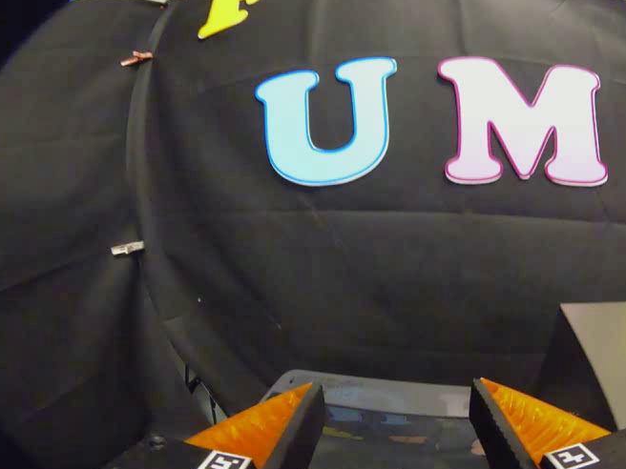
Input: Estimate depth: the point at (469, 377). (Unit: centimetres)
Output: 64.5
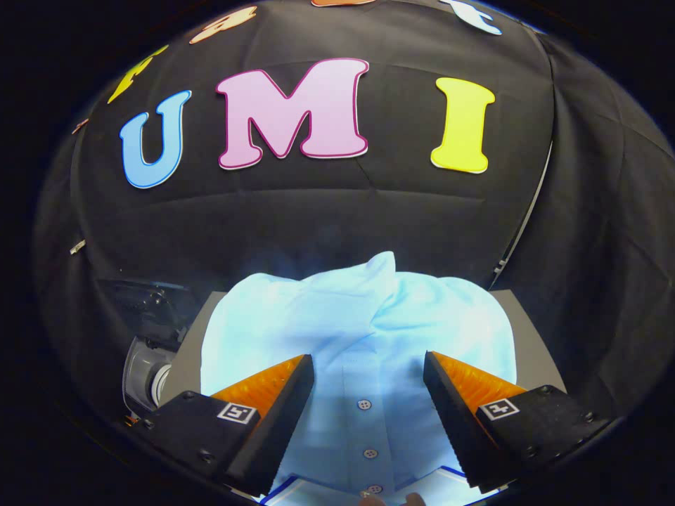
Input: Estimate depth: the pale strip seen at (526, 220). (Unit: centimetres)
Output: 50.8
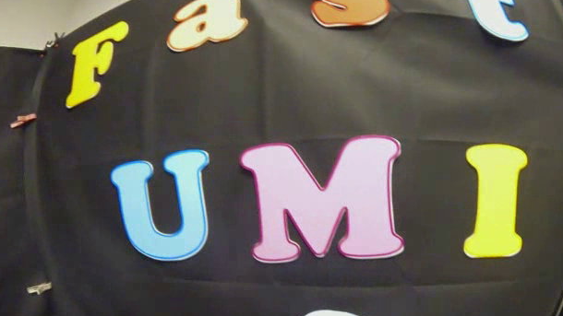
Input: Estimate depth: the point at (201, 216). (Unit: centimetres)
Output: 72.5
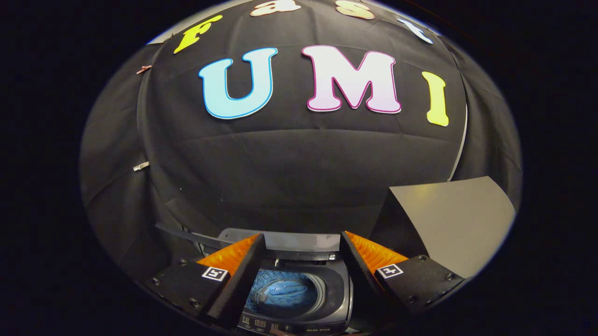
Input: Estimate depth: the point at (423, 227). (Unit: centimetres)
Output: 13.1
